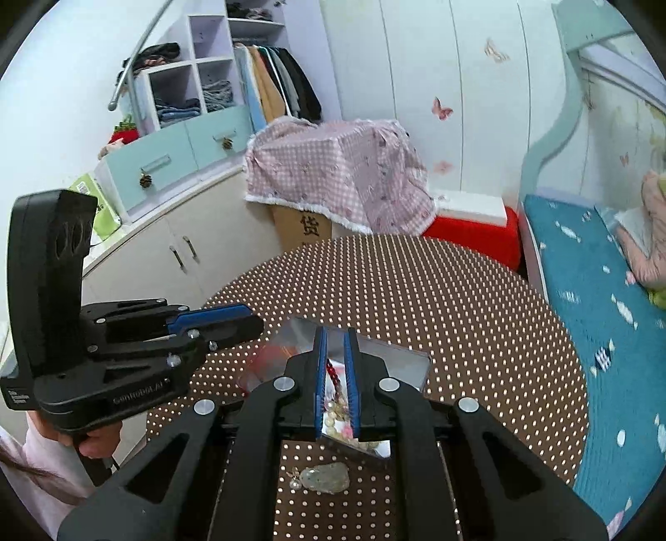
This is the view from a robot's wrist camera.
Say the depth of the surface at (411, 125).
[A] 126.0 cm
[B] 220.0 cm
A
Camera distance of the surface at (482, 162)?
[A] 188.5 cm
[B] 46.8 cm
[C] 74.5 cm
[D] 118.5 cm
D
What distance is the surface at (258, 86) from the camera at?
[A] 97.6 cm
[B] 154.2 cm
A
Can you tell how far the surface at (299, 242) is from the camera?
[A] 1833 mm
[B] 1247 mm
B
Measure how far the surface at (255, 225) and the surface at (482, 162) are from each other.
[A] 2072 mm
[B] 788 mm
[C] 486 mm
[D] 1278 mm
D
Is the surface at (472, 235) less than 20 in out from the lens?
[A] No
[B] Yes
A
